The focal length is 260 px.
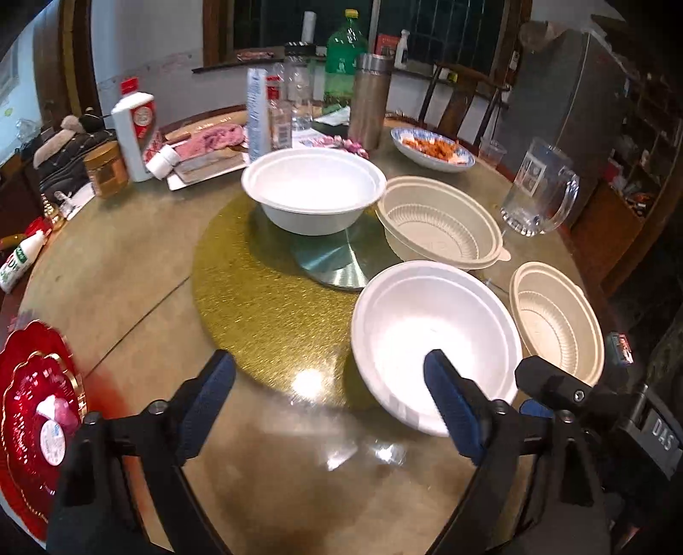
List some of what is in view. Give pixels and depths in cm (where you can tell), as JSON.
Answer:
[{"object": "round table", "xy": [127, 273], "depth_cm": 26.0}, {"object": "green bottle", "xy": [341, 56], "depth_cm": 46.3}, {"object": "red plates", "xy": [36, 422]}, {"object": "gold turntable", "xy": [255, 278], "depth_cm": 25.0}, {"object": "glass mug", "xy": [540, 192]}]

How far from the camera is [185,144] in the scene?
37.4 centimetres

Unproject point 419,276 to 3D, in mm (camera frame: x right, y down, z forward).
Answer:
(72, -2, 201)

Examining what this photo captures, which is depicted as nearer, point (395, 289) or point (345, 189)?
point (395, 289)

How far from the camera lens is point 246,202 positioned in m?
0.325

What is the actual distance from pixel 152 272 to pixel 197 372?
144 millimetres

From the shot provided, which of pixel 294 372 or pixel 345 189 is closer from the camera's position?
pixel 294 372

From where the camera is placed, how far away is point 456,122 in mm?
1057

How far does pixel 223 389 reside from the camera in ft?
0.311

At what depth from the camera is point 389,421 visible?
0.641 feet

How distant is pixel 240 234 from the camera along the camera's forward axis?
0.286m

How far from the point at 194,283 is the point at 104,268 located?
6.77 inches

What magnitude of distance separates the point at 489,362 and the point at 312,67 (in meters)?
0.582

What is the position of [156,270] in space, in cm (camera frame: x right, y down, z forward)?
(-20.7, -1.2, 26.9)

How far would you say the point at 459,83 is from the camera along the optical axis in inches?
36.24

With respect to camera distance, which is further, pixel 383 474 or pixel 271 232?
pixel 271 232

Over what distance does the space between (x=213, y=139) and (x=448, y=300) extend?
0.455m

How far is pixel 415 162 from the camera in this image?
0.470m
